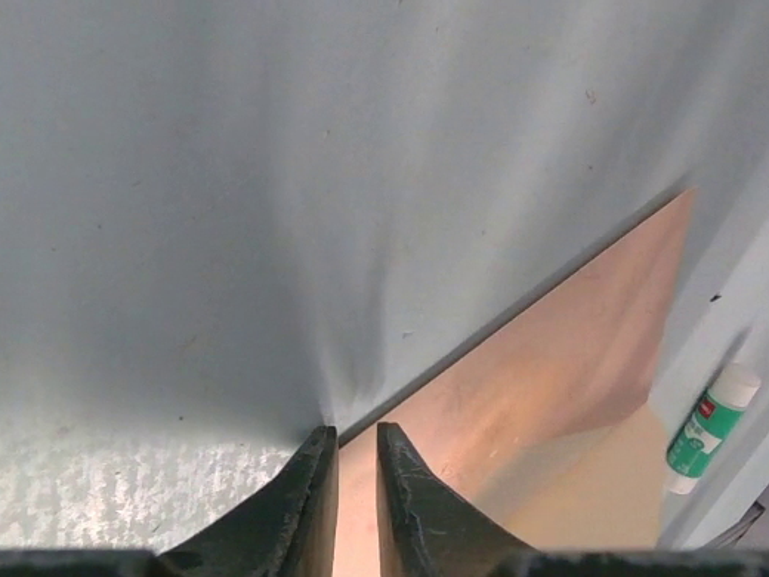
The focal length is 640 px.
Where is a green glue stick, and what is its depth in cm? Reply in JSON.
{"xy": [729, 392], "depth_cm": 30.7}
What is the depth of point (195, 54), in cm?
8.5
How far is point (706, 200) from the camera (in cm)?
19.9
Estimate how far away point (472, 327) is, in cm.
16.1
